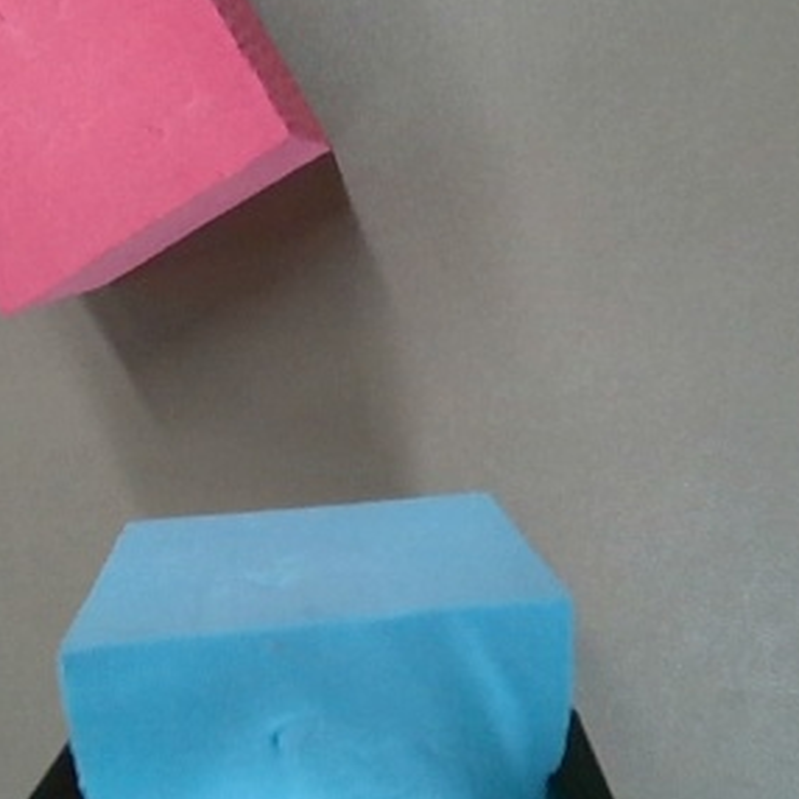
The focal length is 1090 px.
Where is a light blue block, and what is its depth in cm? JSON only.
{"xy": [317, 697], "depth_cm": 12.9}
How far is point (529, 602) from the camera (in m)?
0.13
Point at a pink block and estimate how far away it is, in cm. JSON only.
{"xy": [79, 88], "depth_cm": 18.3}
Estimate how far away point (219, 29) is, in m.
0.18
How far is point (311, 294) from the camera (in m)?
0.25
